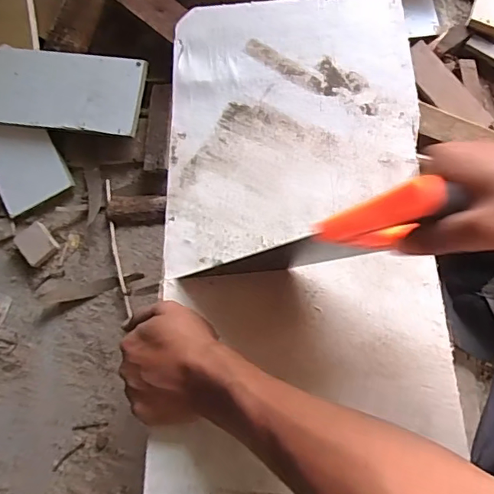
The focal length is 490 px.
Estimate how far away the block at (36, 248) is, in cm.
71.6
